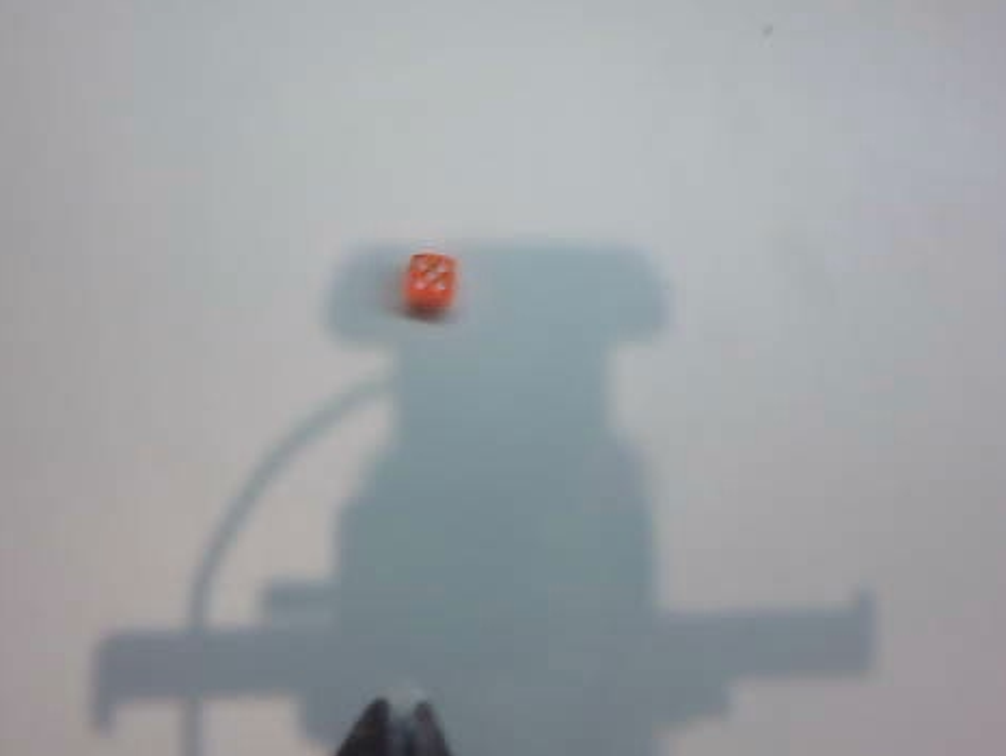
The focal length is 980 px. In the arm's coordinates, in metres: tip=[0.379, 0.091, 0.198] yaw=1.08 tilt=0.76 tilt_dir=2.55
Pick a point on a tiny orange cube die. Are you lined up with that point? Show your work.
Tiny orange cube die: at (428, 281)
Going straight down, the gripper lands at: (402, 592)
Error right in the picture ≈ 0.002 m
Error up in the picture ≈ 0.078 m
Picture right, in the arm's axes = (cos(yaw), sin(yaw)) = (cos(1.08), sin(1.08)) = (0.471, 0.882)
Picture up, in the arm's axes = (-sin(yaw), cos(yaw)) = (-0.882, 0.471)
Move = error right × picture right + error up × picture up = 0.002 × (0.471, 0.882) + 0.078 × (-0.882, 0.471) = (-0.068, 0.039) m
Goal = tip + move = (0.379, 0.091) + (-0.068, 0.039) = (0.311, 0.130) m
Length of the move = √((-0.068)² + 0.039²) = 0.078 m
Lined up (within 0.02 m)? 0.078 ≥ 0.02, so no
